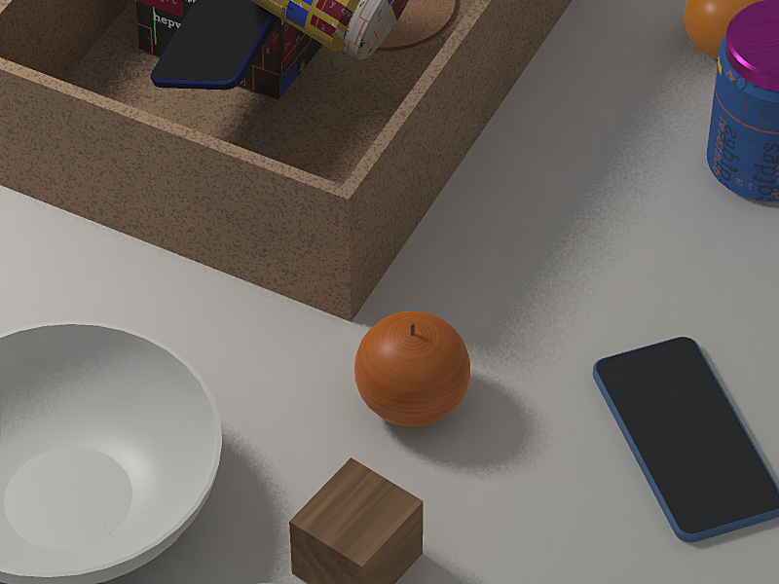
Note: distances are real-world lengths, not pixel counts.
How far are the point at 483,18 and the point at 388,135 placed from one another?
13.5 cm

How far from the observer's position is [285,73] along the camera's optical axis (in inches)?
75.44

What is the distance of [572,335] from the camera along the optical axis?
178.5 cm

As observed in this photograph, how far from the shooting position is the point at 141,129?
1755 millimetres

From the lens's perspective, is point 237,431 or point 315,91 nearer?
point 237,431

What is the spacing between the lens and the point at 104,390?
172.9cm

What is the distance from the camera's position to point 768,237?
1842 mm

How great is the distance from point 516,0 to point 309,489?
1.305 ft

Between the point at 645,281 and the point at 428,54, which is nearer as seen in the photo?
the point at 645,281

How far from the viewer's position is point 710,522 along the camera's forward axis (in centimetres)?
167.4

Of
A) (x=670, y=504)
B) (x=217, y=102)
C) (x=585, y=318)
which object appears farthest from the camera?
(x=217, y=102)

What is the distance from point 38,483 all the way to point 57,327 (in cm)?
10.0

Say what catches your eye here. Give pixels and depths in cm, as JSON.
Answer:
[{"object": "phone", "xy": [687, 439], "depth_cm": 171.7}]

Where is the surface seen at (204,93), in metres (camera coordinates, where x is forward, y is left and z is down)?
(1.932, 0.134, -0.143)

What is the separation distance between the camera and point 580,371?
1.76m

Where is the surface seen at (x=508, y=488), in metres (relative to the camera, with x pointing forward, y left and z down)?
(1.702, -0.076, 0.124)

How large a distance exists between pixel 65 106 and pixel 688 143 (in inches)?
17.52

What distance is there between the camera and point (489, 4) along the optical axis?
1.82 metres
